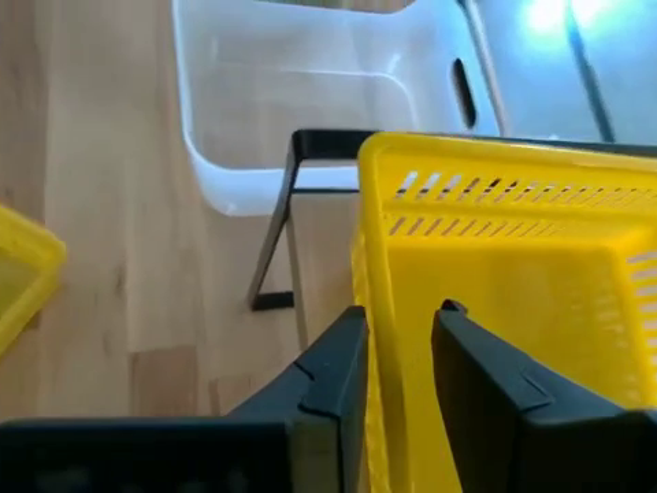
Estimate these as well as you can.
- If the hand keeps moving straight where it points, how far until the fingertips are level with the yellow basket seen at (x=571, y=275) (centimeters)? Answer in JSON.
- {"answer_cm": 8}
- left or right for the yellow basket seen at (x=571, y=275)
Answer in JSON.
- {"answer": "right"}
